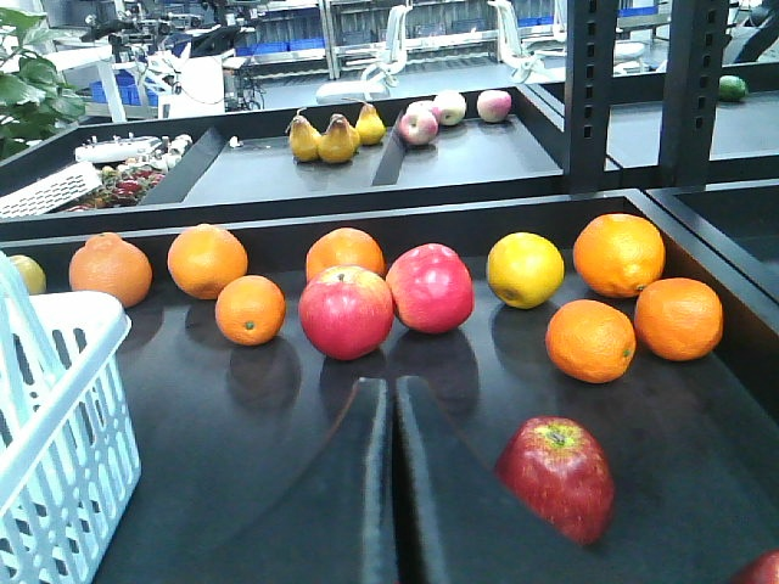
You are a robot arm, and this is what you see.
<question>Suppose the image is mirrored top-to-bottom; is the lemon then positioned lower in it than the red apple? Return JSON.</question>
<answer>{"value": "yes"}</answer>
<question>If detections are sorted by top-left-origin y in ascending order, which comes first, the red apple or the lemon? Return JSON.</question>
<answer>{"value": "the lemon"}</answer>
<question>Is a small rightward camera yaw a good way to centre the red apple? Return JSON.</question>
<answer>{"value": "yes"}</answer>
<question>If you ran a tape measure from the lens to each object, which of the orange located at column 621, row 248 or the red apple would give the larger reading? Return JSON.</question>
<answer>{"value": "the orange"}</answer>
